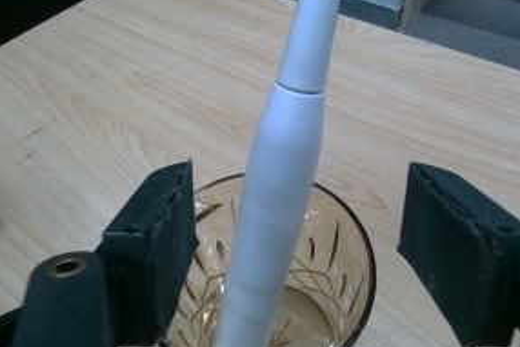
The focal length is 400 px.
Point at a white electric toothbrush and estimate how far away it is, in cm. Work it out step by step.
Location: (284, 153)
Endpoints: (249, 156), (314, 171)
Size in the image = √((314 − 249)² + (171 − 156)²) = 67 px
True size ≈ 2.2 cm
Distance from the camera = focal length × true size / size in the image = 400 × 2.2 / 67 = 13.1 cm
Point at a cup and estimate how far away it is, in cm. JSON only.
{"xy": [328, 302], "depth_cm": 20.2}
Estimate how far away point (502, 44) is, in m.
1.26
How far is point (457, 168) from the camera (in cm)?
27.1
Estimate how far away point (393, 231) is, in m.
0.24
